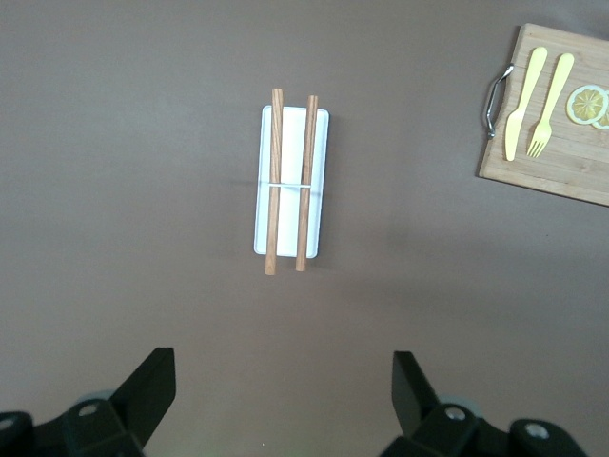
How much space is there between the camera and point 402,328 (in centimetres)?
64.3

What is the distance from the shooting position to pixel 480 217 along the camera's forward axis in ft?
2.02

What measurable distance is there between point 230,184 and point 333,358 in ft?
1.15

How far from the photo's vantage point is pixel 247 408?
66.5 cm

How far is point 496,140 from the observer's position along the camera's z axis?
58.5 cm

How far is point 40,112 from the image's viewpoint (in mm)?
588

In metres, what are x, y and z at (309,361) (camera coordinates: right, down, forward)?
(0.004, 0.228, 0.652)

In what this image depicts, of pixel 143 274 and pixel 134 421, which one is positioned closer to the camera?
pixel 134 421

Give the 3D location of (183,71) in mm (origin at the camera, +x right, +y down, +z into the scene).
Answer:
(-197, -254, 580)

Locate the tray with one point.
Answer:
(292, 181)

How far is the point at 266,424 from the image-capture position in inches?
26.37

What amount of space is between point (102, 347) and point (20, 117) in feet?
1.33

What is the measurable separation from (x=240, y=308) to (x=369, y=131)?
36.8 cm

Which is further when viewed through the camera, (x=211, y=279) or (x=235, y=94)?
(x=211, y=279)

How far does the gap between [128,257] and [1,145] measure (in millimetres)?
269

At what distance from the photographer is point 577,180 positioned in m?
0.60

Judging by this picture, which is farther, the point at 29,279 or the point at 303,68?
the point at 29,279

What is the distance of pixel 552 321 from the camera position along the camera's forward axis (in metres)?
0.64
